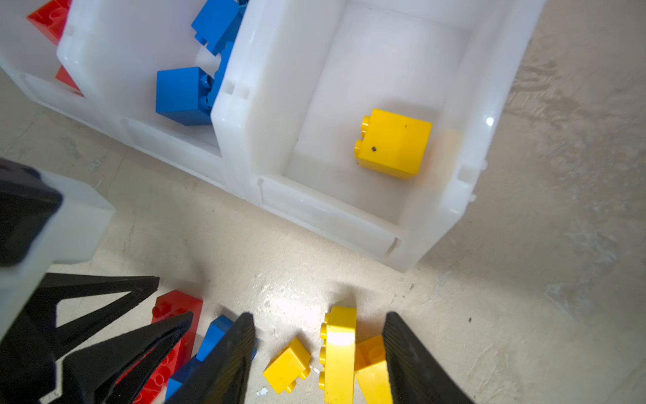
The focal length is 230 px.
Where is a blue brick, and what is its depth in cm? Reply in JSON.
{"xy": [185, 86], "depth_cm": 17.7}
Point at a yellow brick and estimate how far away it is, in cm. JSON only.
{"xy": [288, 366], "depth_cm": 17.4}
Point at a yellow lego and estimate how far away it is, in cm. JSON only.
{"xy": [389, 152], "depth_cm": 14.6}
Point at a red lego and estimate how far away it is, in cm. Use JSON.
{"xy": [52, 14], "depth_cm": 17.2}
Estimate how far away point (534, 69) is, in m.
0.162
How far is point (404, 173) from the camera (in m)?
0.150
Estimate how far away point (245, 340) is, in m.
0.084
